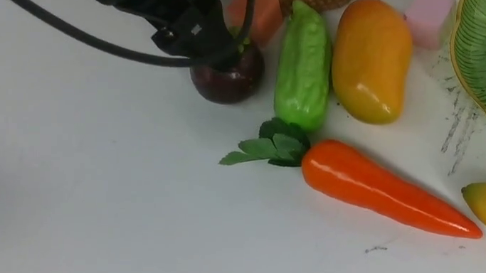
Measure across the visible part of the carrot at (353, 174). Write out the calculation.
Actual span ≈ 16.7 cm
Opposite edges: (247, 140), (457, 209)
Span in pixels = √((457 - 247)² + (209 - 140)²) = 221 px
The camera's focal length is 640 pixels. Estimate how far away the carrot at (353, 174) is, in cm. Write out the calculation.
Depth = focal length × actual span / span in pixels = 640 × 16.7 / 221 = 48.4 cm
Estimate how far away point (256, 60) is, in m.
0.55
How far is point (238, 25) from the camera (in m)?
0.58
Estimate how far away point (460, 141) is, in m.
0.53
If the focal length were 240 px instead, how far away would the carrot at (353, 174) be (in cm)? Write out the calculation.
Depth = focal length × actual span / span in pixels = 240 × 16.7 / 221 = 18.1 cm
